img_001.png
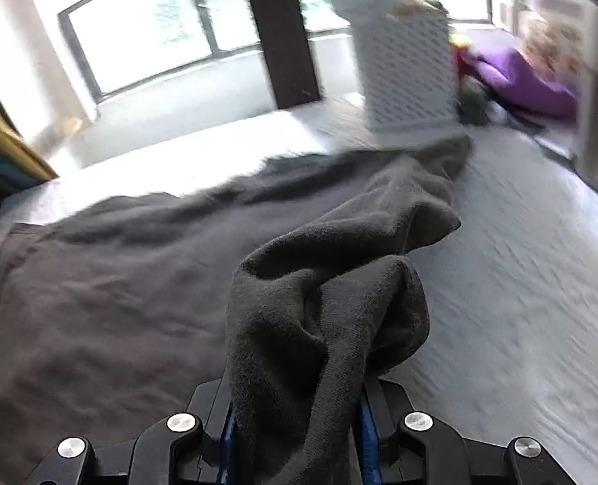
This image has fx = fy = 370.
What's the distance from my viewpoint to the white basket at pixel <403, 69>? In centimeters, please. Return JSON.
{"answer_cm": 29.3}
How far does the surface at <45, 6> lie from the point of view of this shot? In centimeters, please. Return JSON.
{"answer_cm": 126.1}
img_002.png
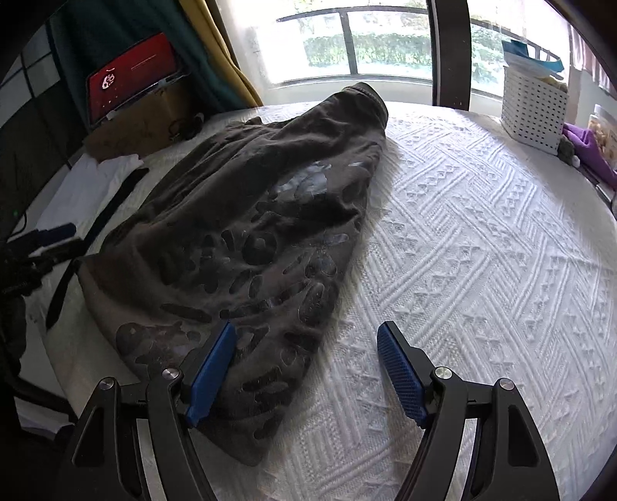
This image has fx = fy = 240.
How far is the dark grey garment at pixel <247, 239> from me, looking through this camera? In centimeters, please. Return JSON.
{"answer_cm": 15.5}
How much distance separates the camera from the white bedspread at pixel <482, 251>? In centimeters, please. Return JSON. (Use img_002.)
{"answer_cm": 13.0}
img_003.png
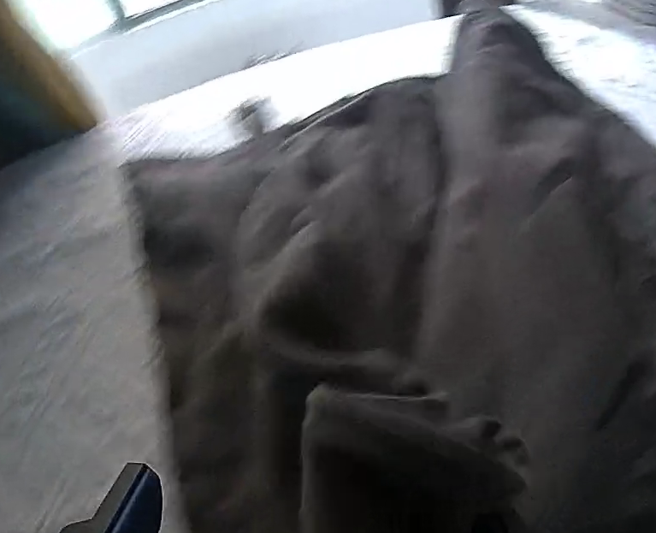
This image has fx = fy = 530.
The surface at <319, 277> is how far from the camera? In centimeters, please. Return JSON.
{"answer_cm": 17.6}
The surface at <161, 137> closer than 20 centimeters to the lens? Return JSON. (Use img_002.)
{"answer": false}
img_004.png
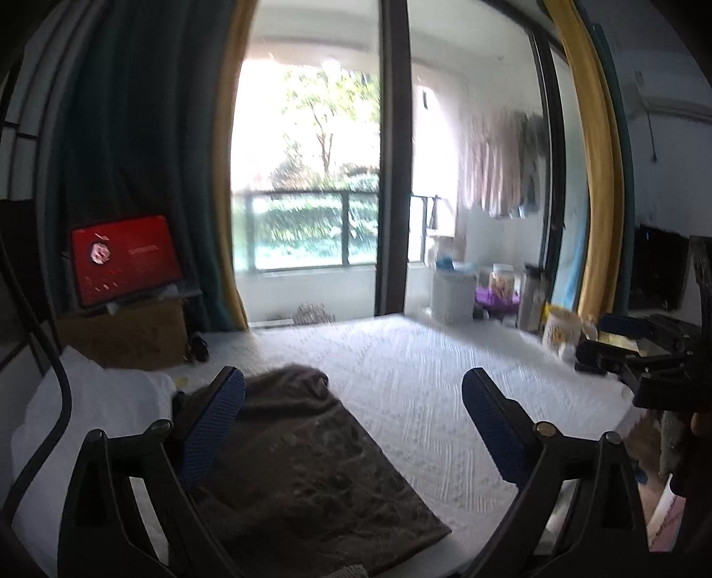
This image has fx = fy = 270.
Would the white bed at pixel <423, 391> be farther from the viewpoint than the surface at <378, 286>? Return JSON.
{"answer": false}
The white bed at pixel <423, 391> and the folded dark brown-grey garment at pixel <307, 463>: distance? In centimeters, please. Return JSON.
{"answer_cm": 23.2}
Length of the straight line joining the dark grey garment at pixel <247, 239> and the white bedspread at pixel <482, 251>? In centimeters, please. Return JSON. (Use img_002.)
{"answer_cm": 16.3}
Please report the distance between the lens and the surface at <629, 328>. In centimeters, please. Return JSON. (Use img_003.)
{"answer_cm": 14.3}
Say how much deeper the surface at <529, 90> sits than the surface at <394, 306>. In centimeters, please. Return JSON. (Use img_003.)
{"answer_cm": 4.4}
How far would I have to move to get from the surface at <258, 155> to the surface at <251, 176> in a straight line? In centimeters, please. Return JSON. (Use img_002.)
{"answer_cm": 2.0}
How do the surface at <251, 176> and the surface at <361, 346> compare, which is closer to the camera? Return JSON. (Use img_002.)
{"answer": "surface at <361, 346>"}
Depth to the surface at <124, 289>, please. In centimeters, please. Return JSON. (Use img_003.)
{"answer_cm": 23.4}
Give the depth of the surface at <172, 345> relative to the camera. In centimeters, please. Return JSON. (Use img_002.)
{"answer_cm": 11.7}
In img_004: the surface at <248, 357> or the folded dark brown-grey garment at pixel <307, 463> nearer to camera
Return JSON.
{"answer": "folded dark brown-grey garment at pixel <307, 463>"}
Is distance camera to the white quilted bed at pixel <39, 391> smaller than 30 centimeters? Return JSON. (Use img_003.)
{"answer": true}
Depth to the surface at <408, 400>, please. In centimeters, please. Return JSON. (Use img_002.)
{"answer_cm": 7.2}
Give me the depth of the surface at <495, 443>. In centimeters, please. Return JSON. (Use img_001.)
{"answer_cm": 12.9}
